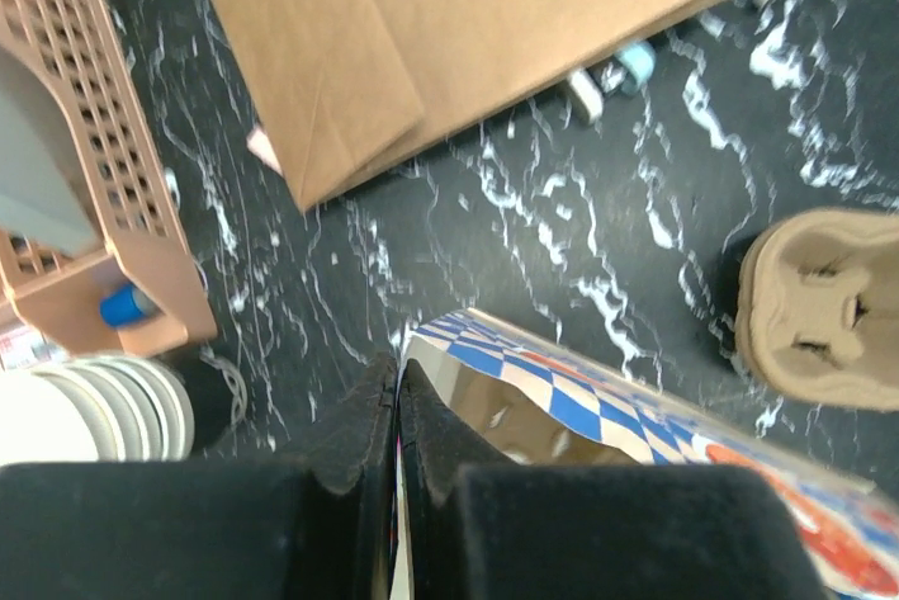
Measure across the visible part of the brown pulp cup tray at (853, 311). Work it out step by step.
Real size ≈ 10.7 cm
Edges: (838, 405), (857, 211)
Apparent size = √((857 − 838)² + (405 − 211)²) = 195 px
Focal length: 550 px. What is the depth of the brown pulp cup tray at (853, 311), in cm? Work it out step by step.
Distance from the camera = focal length × real size / apparent size = 550 × 10.7 / 195 = 30.2 cm
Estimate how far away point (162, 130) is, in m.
0.430
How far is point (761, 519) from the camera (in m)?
0.031
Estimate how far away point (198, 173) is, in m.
0.424
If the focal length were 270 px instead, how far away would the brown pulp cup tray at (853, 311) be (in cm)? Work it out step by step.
Distance from the camera = focal length × real size / apparent size = 270 × 10.7 / 195 = 14.8 cm
